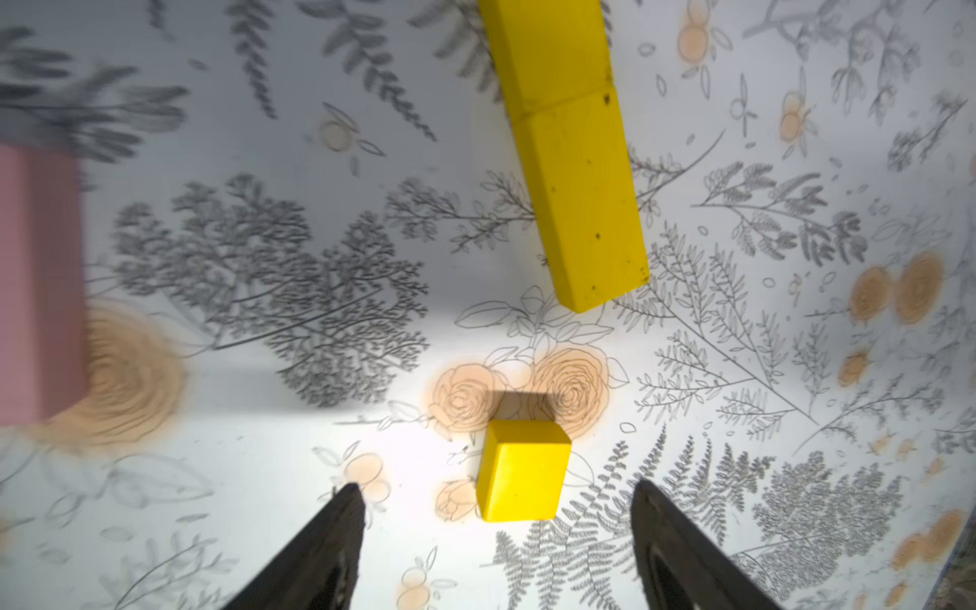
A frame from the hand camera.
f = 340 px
> Camera view: the small yellow block near x=526, y=448 left or right of the gripper?
Right
> how much sideways and how much vertical for the gripper to target the yellow brick near x=571, y=143
I need it in mm.
23 mm to the right; 82 mm up
> What's the distance from my viewpoint to the small yellow block near x=526, y=448, in mm?
122 mm
